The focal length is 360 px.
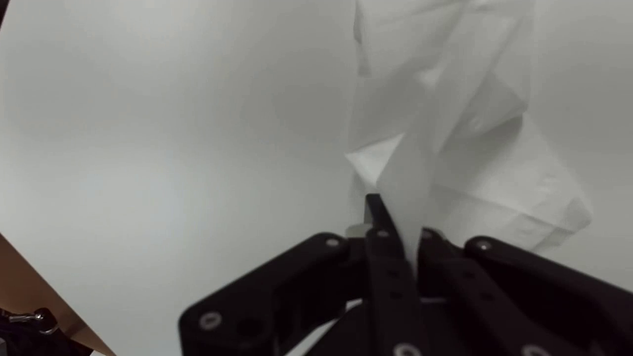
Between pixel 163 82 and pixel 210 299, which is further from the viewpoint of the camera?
pixel 163 82

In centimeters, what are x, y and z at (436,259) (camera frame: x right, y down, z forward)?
(3.5, 2.4, 10.8)

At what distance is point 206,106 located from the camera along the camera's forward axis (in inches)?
8.55

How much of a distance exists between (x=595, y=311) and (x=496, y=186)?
0.326ft

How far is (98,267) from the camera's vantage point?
29.2 cm

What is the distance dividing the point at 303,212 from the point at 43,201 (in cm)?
22.4

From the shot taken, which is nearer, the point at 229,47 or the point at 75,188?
the point at 229,47

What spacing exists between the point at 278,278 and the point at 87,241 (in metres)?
0.253

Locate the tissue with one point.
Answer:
(460,98)

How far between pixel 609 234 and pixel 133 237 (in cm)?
29.2

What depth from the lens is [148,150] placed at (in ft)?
0.789

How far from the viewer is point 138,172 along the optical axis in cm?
24.9

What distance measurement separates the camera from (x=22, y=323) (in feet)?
2.610

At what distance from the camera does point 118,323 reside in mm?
305

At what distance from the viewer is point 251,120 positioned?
0.691 ft

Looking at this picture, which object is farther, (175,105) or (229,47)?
(175,105)

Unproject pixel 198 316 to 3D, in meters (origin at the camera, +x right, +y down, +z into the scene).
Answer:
(-0.029, 0.033, 0.087)

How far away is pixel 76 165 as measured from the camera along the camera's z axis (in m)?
0.266
